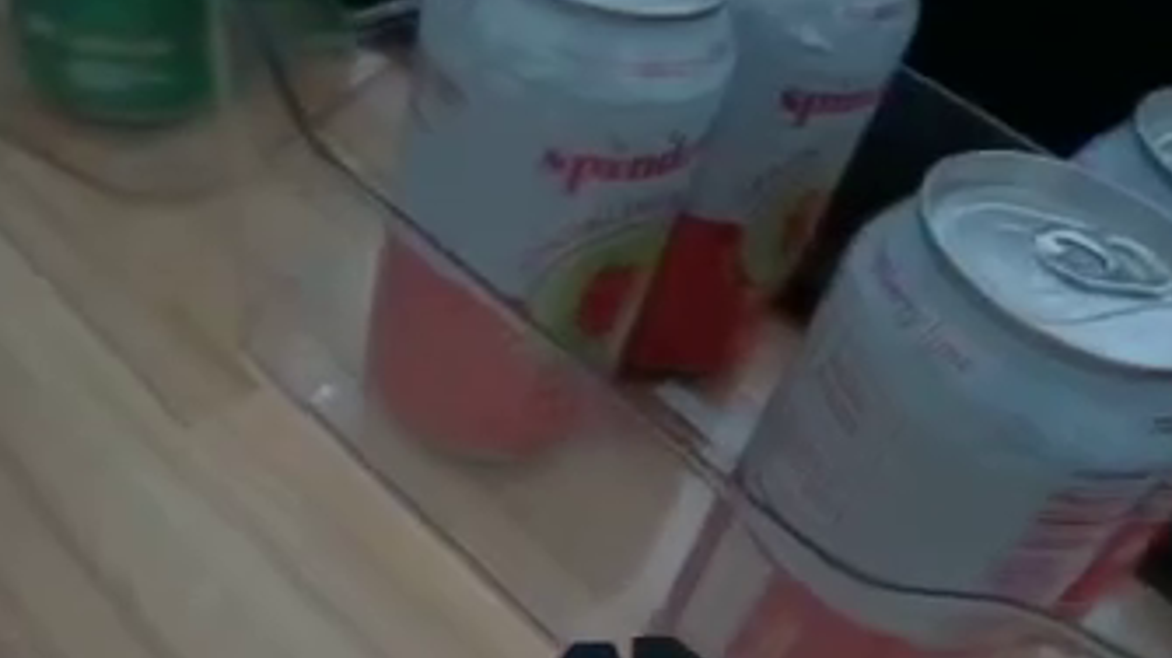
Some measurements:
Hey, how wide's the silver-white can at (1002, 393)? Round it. 6 centimeters
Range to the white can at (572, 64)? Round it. 22 centimeters
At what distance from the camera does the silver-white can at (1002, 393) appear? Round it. 18 centimeters
